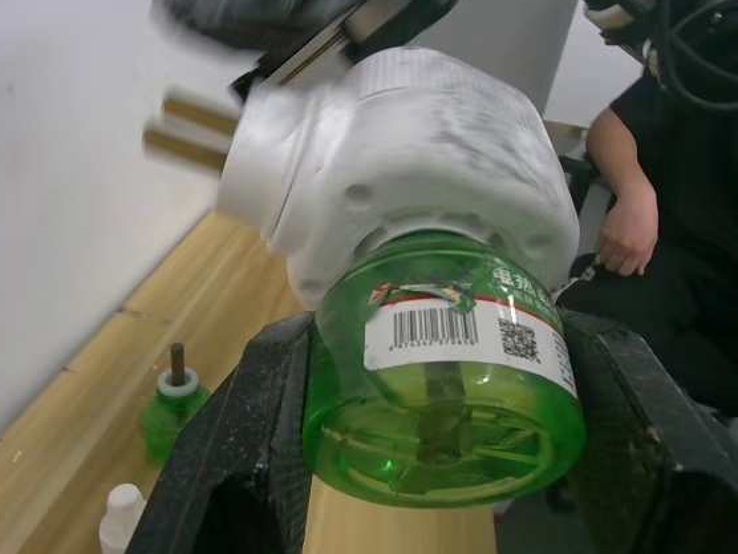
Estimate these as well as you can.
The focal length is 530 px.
<question>The green translucent plastic liquid bottle located at <447, 384> is how far from the camera? Tell me briefly.</question>
<answer>Around 6.0 cm.</answer>
<question>Tell me how far into the scene the spot at pixel <698, 186> sits, measured from the camera. Tell me briefly.</question>
<answer>Roughly 88.4 cm.</answer>
<question>Let me know the depth of the tiny white cap located at <121, 521>. Tell me briefly.</question>
<answer>Around 24.4 cm.</answer>
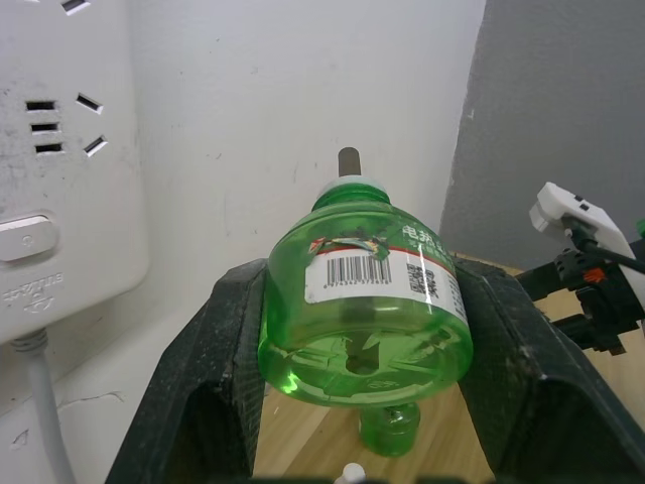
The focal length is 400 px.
<question>The green liquid bottle located at <368, 304> is how far from the camera? Tell me briefly.</question>
<answer>Around 6.4 cm.</answer>
<question>Tell me how far into the scene the spot at pixel <20, 55> sits, measured from the camera. Tell me briefly.</question>
<answer>Roughly 11.0 cm.</answer>
<question>Let me know the depth of the spot at pixel <352, 233>. Tell me briefly.</question>
<answer>Around 7.5 cm.</answer>
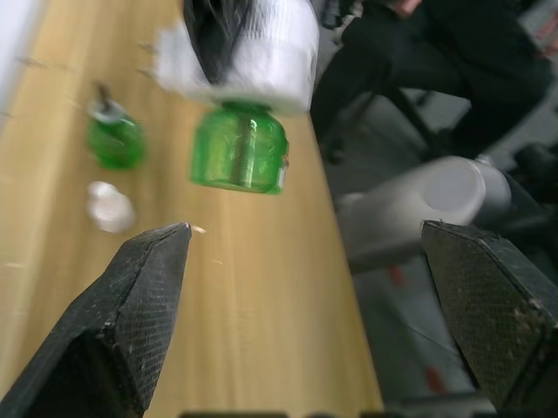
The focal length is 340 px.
<question>The spot at pixel <480, 298> is how far from the camera? Tell me briefly.</question>
<answer>Around 7.4 cm.</answer>
<question>Tell me how far into the scene the small white cap located at <111, 206> sits, measured from the camera. Tell me briefly.</question>
<answer>Roughly 25.5 cm.</answer>
<question>Let me know the depth of the spot at pixel <164, 194>. Tell me briefly.</question>
<answer>Around 29.7 cm.</answer>
